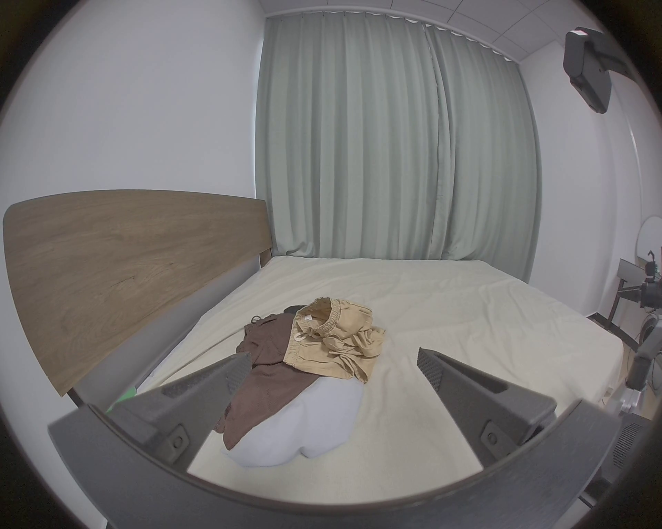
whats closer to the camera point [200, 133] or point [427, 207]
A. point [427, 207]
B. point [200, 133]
B
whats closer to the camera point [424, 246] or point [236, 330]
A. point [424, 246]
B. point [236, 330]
B
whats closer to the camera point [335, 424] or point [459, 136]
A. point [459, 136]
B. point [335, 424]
B
